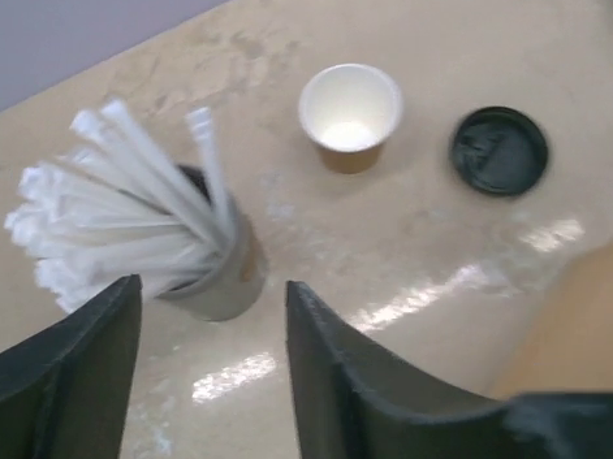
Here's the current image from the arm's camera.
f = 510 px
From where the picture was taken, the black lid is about 19.5 inches away.
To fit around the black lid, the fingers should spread 3.5 inches.
